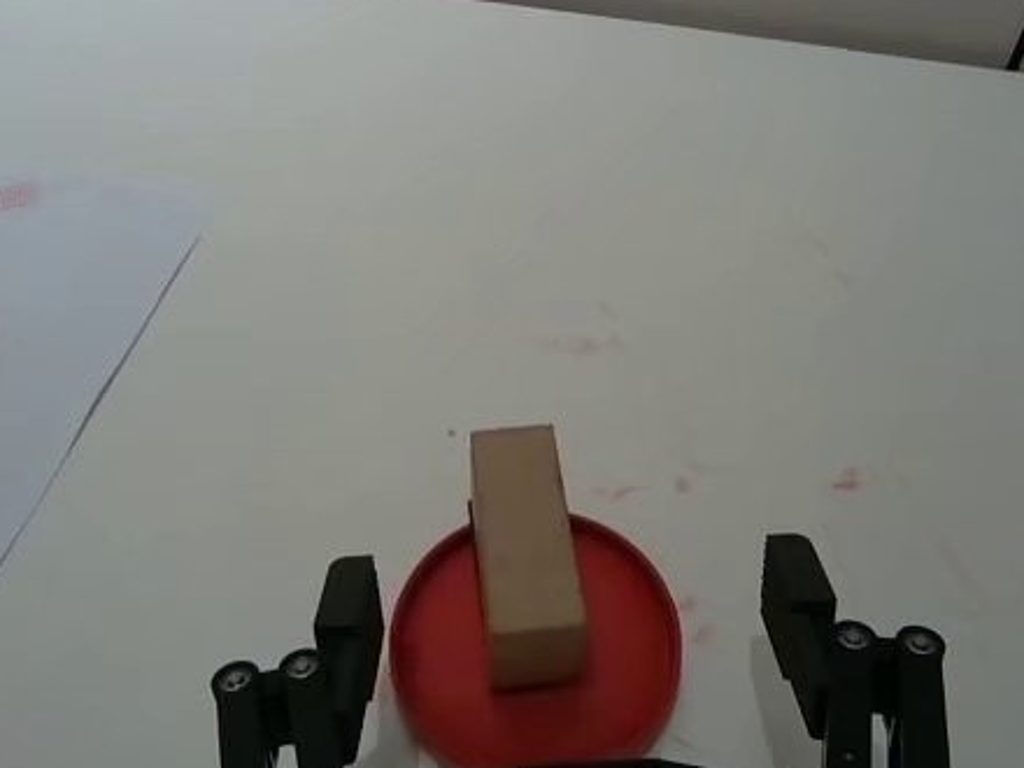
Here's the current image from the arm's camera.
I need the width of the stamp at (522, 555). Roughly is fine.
2cm
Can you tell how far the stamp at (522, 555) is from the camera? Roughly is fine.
19cm
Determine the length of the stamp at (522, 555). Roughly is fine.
6cm
